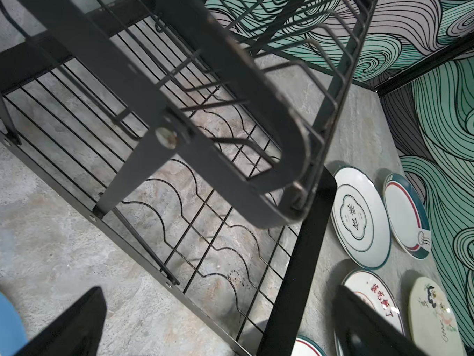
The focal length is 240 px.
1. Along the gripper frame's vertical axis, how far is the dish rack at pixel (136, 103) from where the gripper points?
up by 69 millimetres
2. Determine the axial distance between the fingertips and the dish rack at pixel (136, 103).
around 13 millimetres
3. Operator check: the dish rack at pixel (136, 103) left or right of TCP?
left
